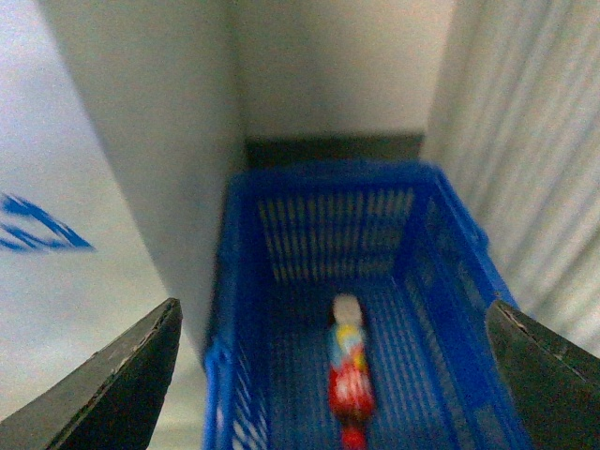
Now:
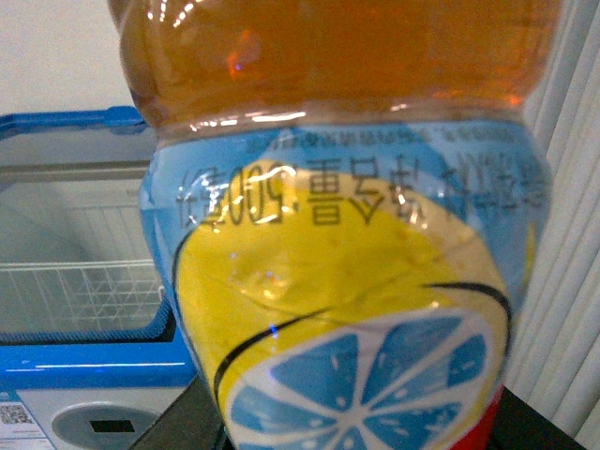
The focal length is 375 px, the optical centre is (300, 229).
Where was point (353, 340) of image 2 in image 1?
out of view
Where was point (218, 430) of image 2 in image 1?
on the gripper
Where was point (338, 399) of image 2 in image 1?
out of view
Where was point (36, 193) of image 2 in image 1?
out of view
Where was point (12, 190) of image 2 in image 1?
out of view
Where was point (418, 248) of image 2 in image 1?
out of view
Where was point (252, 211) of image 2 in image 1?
moved
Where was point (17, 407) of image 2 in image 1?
out of view
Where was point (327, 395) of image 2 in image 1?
out of view
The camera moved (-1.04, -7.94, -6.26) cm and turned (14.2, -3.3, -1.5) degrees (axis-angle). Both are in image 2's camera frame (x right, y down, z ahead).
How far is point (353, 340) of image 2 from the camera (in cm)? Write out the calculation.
In image 1: out of view, so can't triangulate
Depth by eye: about 6.8 cm
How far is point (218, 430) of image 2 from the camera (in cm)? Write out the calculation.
In image 1: it moves with the camera, so can't triangulate
Depth by eye: about 6.3 cm
